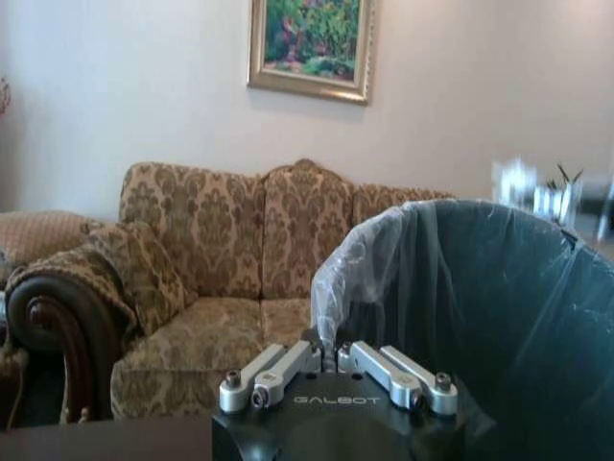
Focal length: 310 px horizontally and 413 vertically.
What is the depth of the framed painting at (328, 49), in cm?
204.7
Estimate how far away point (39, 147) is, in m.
1.79
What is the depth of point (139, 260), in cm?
127.7
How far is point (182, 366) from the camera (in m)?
1.12
